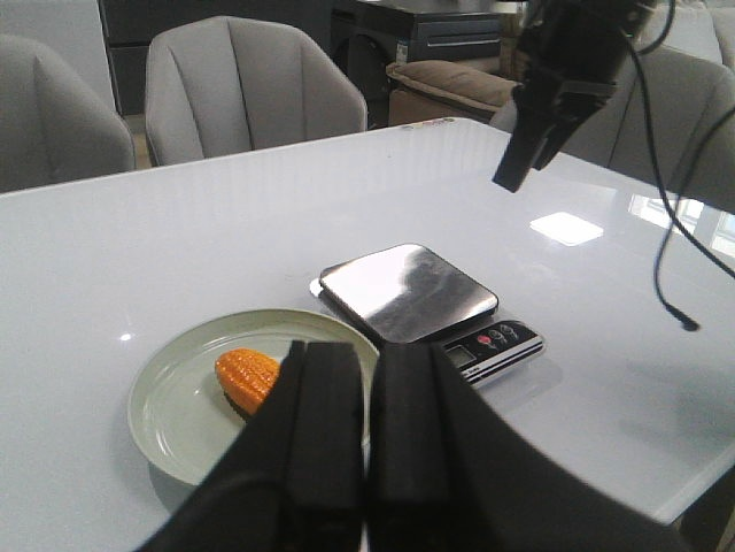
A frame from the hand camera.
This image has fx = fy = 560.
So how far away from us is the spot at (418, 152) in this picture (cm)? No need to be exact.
Roughly 101 centimetres.
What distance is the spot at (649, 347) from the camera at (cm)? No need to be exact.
Around 55 centimetres.
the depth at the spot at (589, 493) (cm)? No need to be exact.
Its depth is about 7 centimetres.
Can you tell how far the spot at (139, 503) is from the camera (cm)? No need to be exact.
Roughly 37 centimetres.
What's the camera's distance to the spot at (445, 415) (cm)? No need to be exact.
I'd say 9 centimetres.
